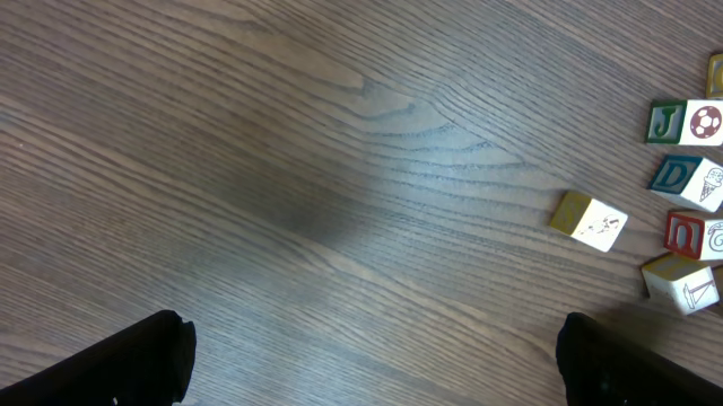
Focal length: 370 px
### Sweeping the gripper from the image's left edge toward its right edge, which object does it meet first, the lettered cube at [694, 227] or the animal cube at [585, 219]?
The animal cube

### In a horizontally mirrored copy of this shot, the lettered cube at [694, 227] sits on which side of the animal cube at [585, 219], right or left?
Left

